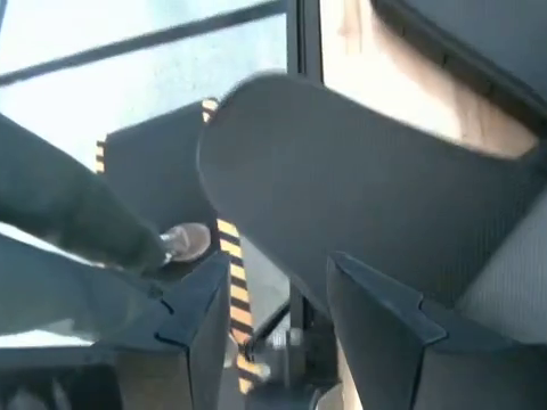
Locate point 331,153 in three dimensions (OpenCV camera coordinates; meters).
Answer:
(0.028, -0.025, 0.184)

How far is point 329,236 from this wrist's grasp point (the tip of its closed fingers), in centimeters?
6.7

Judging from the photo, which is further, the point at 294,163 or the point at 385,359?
the point at 294,163

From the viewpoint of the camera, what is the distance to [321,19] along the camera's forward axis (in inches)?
8.48

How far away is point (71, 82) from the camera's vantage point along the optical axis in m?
1.357

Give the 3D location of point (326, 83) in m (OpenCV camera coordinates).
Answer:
(0.029, -0.066, 0.204)

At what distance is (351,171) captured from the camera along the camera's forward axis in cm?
17.9

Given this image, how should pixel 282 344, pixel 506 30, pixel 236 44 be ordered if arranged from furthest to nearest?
pixel 236 44, pixel 506 30, pixel 282 344

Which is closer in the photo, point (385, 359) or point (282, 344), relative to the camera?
point (385, 359)

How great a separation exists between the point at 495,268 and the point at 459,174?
67 mm

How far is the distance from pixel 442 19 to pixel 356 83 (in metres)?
0.050

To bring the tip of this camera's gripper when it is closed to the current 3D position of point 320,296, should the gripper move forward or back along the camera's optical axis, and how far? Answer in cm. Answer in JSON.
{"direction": "forward", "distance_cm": 5.5}

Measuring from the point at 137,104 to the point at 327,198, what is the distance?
1.203 m

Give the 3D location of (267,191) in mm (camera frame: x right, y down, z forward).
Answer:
(-3, -7, 188)

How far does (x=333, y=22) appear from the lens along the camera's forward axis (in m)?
0.213

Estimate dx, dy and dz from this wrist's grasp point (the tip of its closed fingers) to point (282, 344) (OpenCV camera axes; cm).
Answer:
(-0.1, 3.4, 3.1)

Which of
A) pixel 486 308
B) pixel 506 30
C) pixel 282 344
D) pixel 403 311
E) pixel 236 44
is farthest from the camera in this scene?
pixel 236 44

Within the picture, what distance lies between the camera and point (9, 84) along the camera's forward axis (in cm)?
146.8

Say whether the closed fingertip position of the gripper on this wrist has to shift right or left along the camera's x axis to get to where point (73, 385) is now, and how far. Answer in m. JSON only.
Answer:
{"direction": "left", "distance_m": 0.023}

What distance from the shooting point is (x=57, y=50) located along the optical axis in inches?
56.16

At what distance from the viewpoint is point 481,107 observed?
0.581 ft

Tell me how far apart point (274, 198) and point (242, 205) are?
0.056 ft

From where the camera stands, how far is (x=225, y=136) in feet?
0.665

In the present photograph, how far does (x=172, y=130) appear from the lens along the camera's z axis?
113.7 cm

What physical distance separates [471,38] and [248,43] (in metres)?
1.090

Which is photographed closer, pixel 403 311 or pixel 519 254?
pixel 403 311

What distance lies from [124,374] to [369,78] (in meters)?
0.192
